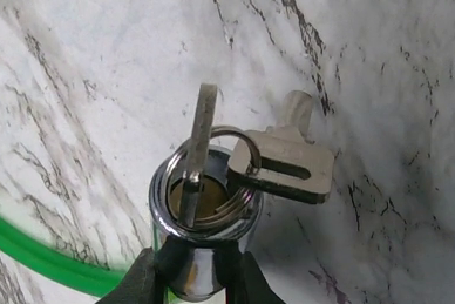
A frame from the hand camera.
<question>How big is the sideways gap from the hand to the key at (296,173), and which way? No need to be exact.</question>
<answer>Estimate: 2 cm to the right.</answer>
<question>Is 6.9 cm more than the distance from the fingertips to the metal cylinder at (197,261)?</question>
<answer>Yes</answer>
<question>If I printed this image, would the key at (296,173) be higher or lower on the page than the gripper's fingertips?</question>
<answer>The key at (296,173) is higher in the image.</answer>
